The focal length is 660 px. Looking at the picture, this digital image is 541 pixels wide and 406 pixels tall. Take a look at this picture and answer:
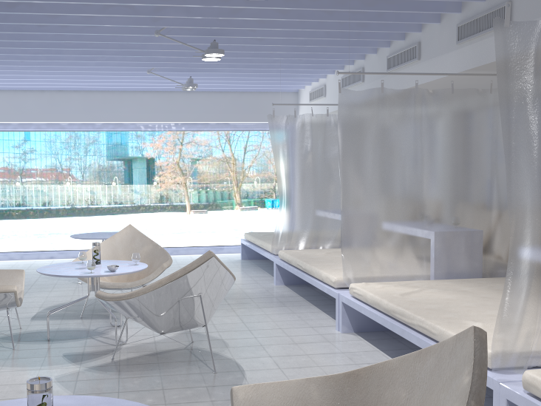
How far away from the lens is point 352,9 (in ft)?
16.7

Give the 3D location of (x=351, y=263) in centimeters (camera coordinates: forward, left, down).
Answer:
(504, -62, 46)

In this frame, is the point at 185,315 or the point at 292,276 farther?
the point at 292,276

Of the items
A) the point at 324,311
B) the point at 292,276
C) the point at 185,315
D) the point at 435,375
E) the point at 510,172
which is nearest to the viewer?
the point at 435,375

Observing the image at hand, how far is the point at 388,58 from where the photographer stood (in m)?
6.65

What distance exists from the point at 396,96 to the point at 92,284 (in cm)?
272

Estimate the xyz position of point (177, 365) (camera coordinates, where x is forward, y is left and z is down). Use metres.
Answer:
(4.15, 0.60, 1.04)

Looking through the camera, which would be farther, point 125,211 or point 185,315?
point 125,211

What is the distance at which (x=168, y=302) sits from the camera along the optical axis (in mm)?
3998

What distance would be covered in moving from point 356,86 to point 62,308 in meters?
4.32

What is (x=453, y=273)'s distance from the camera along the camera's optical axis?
527cm

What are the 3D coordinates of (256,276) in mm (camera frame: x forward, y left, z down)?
(7836, 174, 878)

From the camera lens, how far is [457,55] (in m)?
5.35

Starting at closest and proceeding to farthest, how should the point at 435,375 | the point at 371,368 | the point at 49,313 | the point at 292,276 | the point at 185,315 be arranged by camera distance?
the point at 435,375, the point at 371,368, the point at 185,315, the point at 49,313, the point at 292,276

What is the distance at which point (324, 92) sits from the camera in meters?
8.72

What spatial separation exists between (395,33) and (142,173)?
20.4ft

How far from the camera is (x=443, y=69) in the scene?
556 centimetres

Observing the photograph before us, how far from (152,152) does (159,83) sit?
2.65m

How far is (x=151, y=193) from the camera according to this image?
11.4m

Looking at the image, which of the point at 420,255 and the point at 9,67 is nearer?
the point at 420,255

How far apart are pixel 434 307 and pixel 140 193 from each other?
807 cm

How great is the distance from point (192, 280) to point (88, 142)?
7790 mm

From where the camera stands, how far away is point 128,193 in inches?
446
